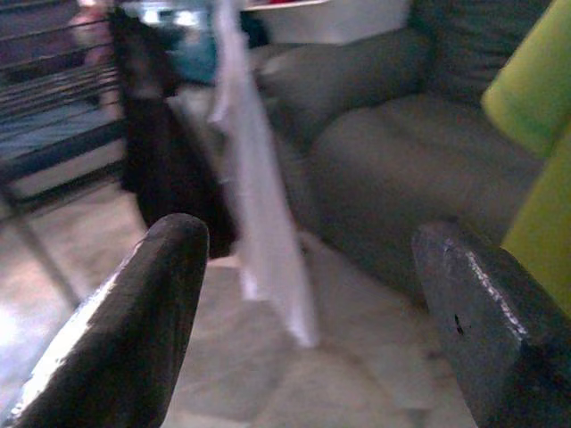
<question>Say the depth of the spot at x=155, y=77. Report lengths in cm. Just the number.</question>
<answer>51.3</answer>
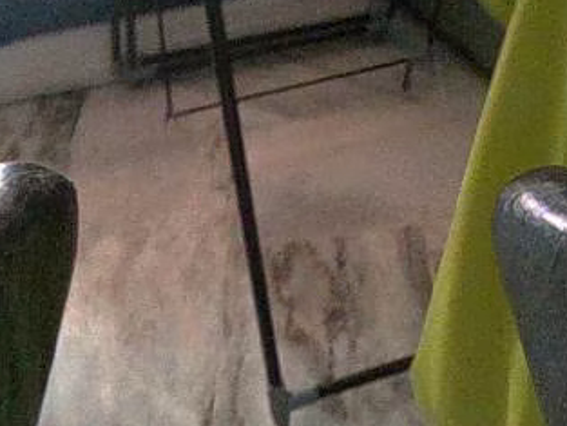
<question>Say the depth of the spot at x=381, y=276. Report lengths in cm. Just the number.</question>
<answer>100.7</answer>
